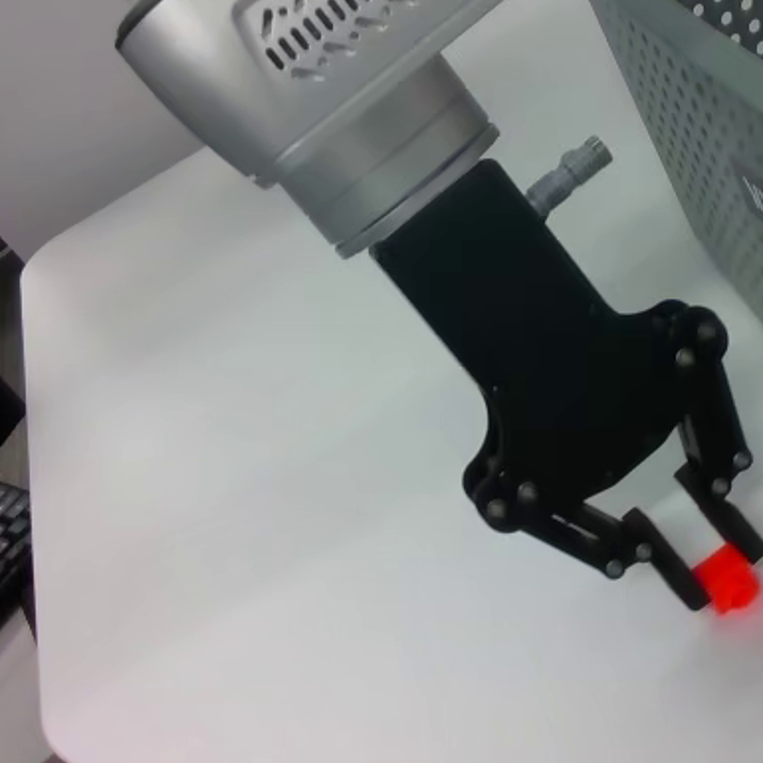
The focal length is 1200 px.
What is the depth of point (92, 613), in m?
0.488
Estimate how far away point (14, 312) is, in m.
2.148
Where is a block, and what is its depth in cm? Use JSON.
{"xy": [738, 591], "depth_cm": 35.6}
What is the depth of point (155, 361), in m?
0.601
